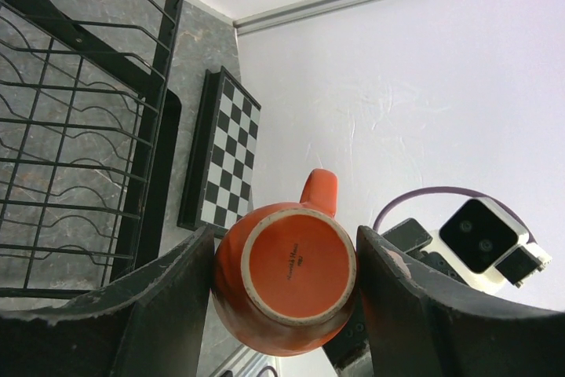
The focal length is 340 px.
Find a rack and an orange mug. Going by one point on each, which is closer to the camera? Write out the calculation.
Rack: at (63, 101), depth: about 39.0 cm
Orange mug: at (285, 288), depth: about 11.3 cm
Compare the depths: 11.3 < 39.0
Closer to the camera: orange mug
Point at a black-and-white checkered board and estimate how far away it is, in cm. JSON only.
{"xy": [234, 139], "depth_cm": 68.0}
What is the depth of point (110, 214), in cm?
44.6
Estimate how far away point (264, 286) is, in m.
0.113
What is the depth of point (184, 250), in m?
0.111
